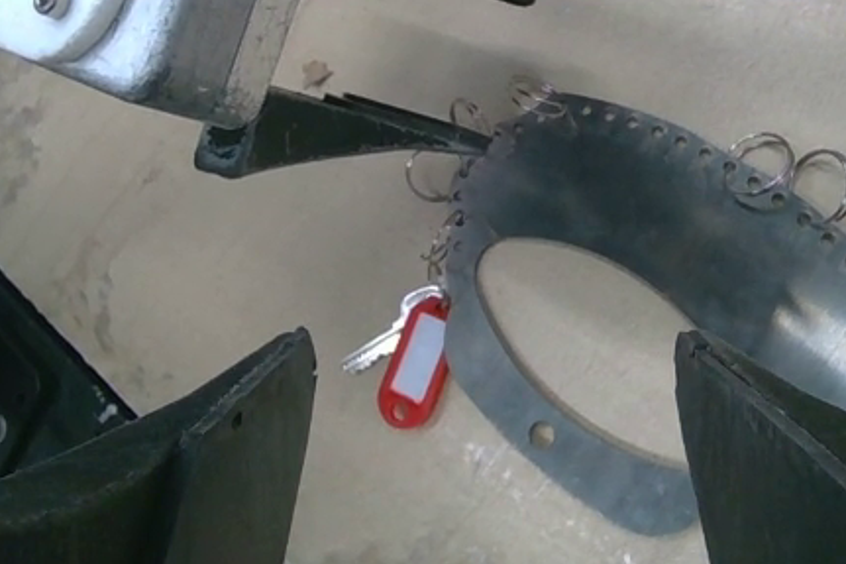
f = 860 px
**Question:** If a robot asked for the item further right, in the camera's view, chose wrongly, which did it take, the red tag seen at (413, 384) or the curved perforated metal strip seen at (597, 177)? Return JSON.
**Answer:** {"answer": "the red tag"}

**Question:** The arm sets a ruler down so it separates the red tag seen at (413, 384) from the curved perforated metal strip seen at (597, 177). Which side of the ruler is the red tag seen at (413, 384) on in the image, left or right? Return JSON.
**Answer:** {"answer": "left"}

